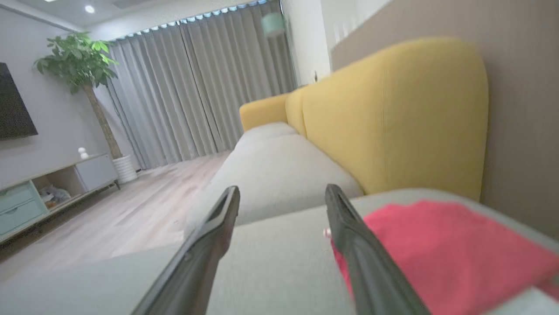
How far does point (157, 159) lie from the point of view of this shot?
About 369.1cm
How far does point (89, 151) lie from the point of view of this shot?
About 278.5cm
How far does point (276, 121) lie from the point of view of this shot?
About 278.1cm
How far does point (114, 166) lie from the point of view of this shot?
About 266.2cm
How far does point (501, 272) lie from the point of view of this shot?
About 19.8cm
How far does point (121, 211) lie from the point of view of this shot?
About 189.1cm
